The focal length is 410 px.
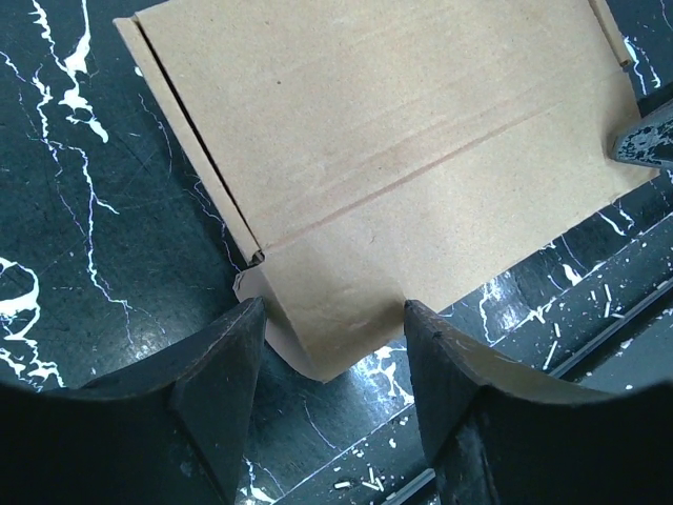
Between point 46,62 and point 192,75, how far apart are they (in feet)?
0.287

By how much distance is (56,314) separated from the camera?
16.7 centimetres

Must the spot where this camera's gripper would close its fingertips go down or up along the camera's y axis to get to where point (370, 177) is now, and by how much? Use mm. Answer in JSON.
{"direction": "up", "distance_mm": 47}

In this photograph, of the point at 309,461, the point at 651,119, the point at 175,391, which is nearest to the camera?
the point at 175,391

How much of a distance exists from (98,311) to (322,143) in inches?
4.60

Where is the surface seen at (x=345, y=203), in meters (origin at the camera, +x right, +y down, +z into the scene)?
(0.003, -0.018, 0.144)

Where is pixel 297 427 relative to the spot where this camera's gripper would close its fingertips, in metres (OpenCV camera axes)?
(-0.017, 0.058, 0.036)

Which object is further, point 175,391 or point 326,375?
point 326,375

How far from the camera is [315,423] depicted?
0.613 ft

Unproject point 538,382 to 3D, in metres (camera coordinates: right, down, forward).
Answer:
(0.037, 0.023, 0.075)

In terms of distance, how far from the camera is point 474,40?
15.9 cm

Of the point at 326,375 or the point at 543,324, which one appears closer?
the point at 326,375

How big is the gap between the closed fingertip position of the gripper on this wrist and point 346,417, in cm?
6.9

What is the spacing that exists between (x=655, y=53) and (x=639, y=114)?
4.21 inches

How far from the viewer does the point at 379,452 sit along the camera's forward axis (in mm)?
205

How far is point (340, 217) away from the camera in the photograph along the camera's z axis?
143mm

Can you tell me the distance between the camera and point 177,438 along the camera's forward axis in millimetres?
72

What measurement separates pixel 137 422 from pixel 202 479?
36 mm

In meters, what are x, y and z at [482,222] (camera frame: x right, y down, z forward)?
(0.055, -0.013, 0.157)

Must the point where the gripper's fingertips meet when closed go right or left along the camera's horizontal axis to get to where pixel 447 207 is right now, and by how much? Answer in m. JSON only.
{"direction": "right", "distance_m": 0.043}

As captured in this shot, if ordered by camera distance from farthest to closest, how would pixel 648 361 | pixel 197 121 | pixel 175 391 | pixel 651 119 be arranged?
pixel 648 361, pixel 651 119, pixel 197 121, pixel 175 391

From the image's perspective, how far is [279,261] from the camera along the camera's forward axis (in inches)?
5.44

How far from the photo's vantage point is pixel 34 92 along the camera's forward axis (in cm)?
17.1

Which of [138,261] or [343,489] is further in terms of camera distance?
[343,489]

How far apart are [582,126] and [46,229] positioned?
22.7 centimetres

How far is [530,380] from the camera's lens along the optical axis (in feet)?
0.253

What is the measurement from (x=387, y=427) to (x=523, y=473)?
153 millimetres
